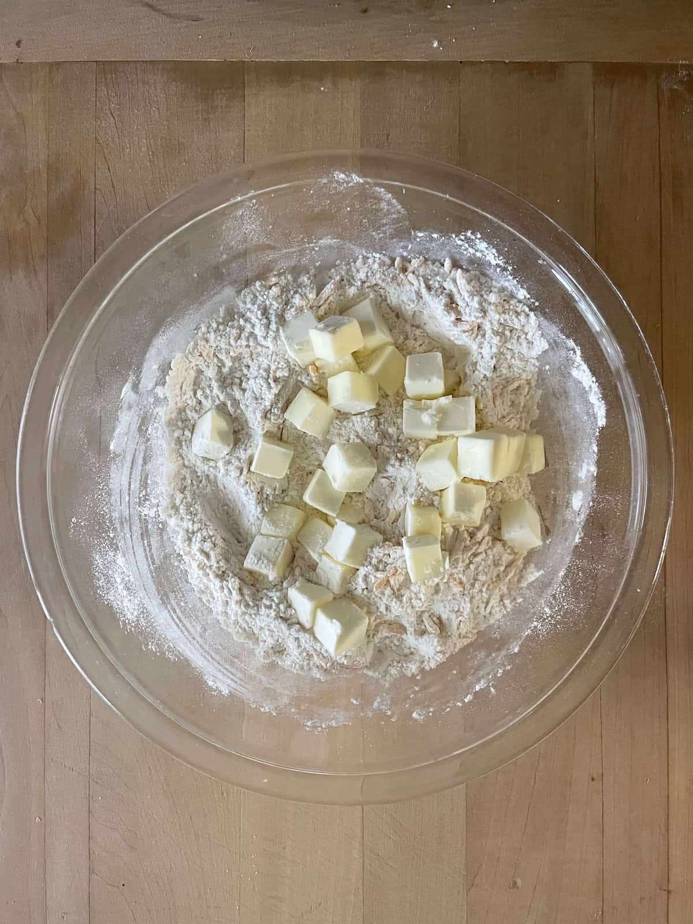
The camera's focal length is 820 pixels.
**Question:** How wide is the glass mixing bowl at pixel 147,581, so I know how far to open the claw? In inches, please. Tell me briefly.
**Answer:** 10 in wide.

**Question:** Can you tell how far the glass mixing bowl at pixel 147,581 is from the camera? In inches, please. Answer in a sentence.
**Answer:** The camera is 14 in from the glass mixing bowl at pixel 147,581.

